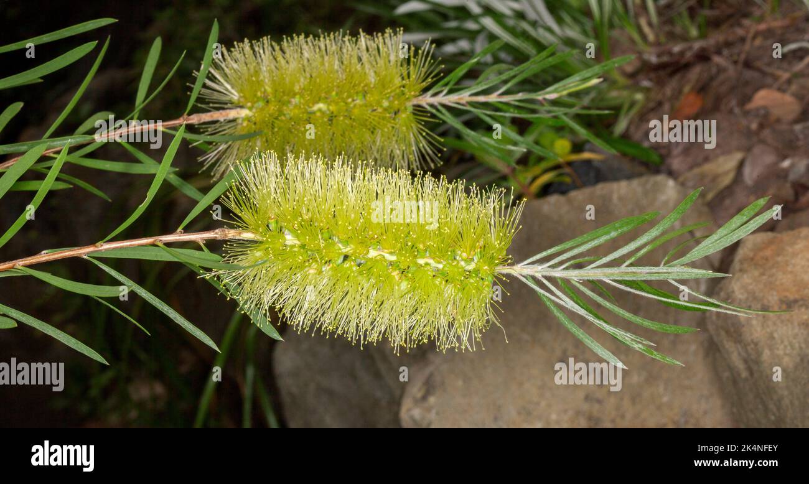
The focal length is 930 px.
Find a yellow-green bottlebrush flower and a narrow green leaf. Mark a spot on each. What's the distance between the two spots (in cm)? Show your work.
Yellow-green bottlebrush flower: pixel (435, 257), depth ≈ 27.7 cm
Narrow green leaf: pixel (597, 234), depth ≈ 27.9 cm
Difference in the image plane ≈ 4.9 cm
Depth difference = 27.9 - 27.7 = 0.2 cm
Total distance = √(difference in the image plane² + depth difference²) = √(4.9² + 0.2²) = 4.9 cm
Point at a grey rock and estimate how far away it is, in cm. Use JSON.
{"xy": [549, 343], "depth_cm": 40.6}
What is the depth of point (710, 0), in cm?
49.3
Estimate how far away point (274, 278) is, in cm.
28.6
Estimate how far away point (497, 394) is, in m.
0.407
